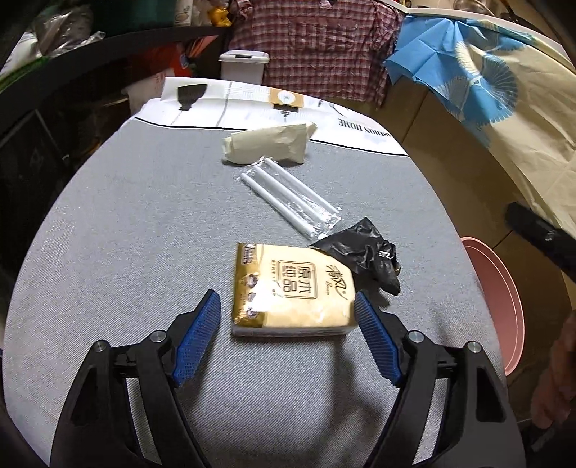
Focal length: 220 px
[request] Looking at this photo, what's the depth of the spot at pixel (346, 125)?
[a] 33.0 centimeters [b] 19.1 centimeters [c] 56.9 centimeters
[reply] [a] 33.0 centimeters
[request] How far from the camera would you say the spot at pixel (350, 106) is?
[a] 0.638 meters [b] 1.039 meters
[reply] [b] 1.039 meters
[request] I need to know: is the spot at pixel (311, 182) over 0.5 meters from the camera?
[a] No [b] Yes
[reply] [a] No
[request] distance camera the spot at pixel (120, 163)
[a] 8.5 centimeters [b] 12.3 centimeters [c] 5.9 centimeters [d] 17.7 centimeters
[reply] [d] 17.7 centimeters
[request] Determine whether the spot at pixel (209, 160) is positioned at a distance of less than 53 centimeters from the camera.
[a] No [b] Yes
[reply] [b] Yes
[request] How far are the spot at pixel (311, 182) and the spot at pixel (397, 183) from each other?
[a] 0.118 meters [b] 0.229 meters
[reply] [a] 0.118 meters
